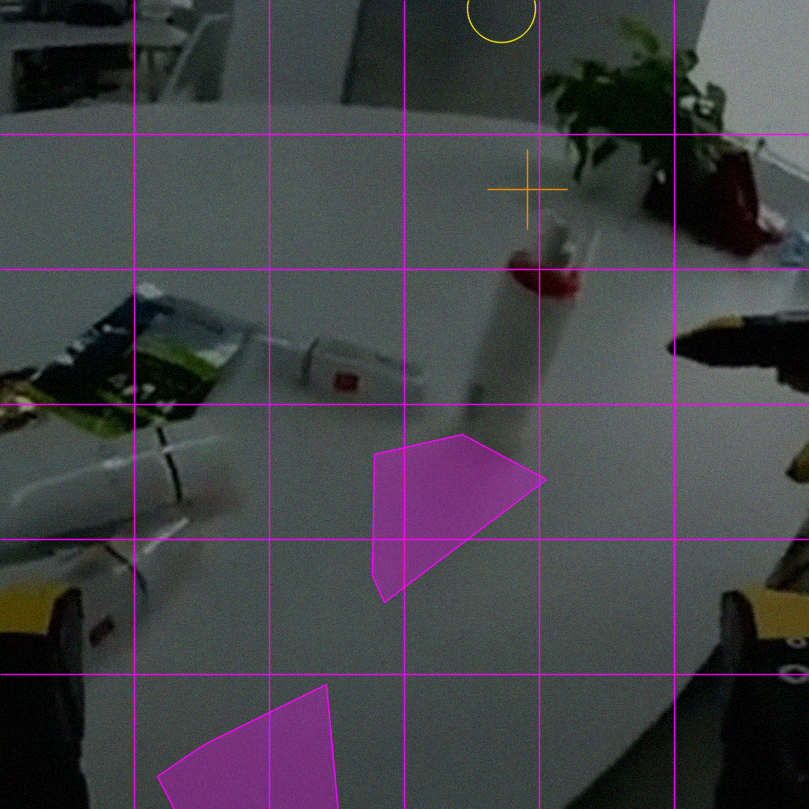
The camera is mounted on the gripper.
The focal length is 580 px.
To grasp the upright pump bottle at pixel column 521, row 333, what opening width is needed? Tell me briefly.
Around 4.5 centimetres, I'd say.
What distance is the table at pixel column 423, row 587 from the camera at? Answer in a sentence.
It's roughly 28.2 centimetres from the lens.
